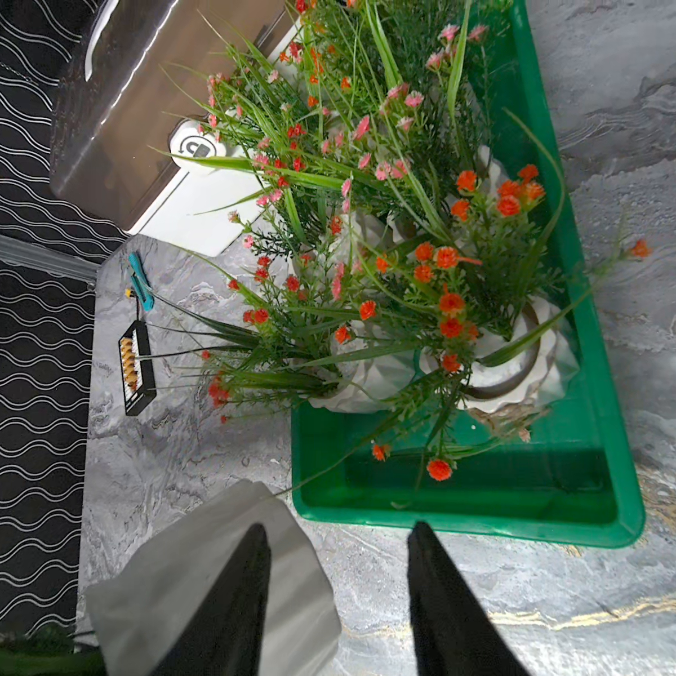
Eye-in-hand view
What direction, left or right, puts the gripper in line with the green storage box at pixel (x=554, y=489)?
Right
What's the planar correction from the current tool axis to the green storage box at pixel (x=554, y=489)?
Right by 5.9 inches, down by 4.9 inches
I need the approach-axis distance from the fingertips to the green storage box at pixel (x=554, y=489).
About 5.2 inches
